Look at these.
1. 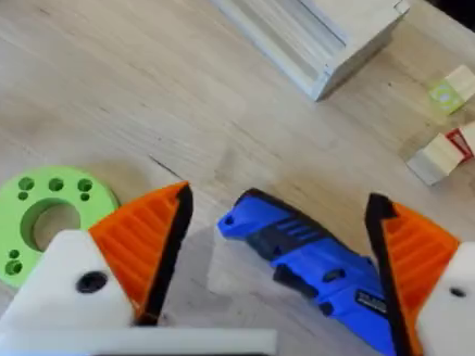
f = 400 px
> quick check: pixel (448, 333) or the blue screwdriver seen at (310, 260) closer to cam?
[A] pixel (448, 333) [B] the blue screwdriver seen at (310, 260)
[A] pixel (448, 333)
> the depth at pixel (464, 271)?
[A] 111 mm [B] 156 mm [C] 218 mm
[B] 156 mm
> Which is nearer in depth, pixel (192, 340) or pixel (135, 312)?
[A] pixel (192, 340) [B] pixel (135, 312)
[A] pixel (192, 340)
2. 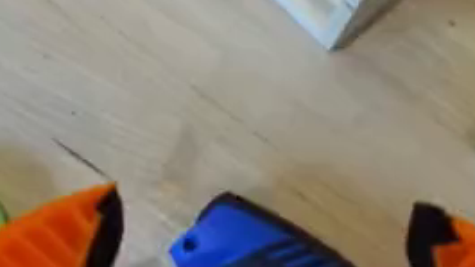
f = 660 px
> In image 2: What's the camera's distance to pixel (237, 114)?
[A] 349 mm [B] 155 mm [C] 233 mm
[A] 349 mm
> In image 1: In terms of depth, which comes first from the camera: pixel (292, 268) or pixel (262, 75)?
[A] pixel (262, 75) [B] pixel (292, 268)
[B] pixel (292, 268)
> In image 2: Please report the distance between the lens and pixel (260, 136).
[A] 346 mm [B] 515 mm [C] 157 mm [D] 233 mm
[A] 346 mm
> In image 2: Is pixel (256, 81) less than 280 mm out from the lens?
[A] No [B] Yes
[A] No
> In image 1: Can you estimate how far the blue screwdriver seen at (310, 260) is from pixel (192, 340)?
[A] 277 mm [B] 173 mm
[B] 173 mm
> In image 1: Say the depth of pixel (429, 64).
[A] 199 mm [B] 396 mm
[B] 396 mm
